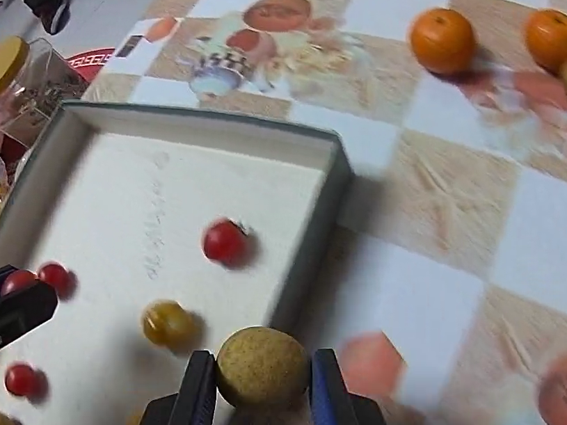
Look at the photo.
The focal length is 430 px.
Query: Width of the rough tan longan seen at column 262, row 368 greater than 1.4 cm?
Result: yes
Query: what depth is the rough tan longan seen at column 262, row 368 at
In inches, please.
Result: 4.4 in
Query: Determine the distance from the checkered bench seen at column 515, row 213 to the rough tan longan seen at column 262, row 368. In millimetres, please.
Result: 143 mm
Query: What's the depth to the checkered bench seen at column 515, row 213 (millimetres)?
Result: 174 mm
